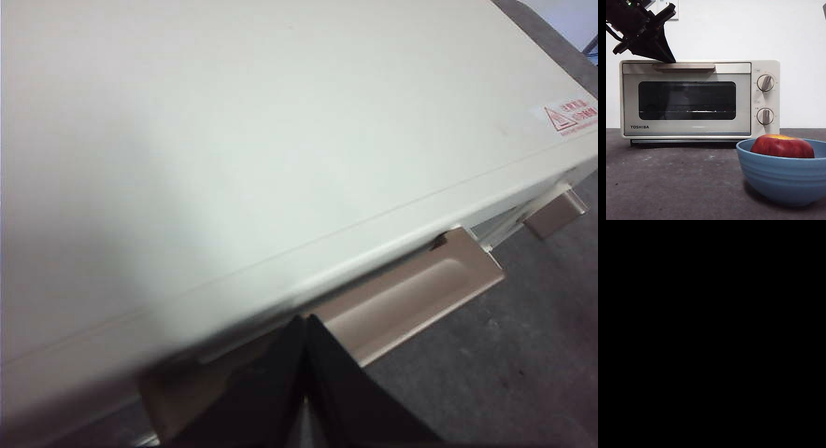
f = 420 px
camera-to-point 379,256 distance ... 14.6 cm
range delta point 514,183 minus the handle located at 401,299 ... 2.8 cm
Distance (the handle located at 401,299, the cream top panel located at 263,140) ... 7.6 cm
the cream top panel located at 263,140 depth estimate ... 15.7 cm
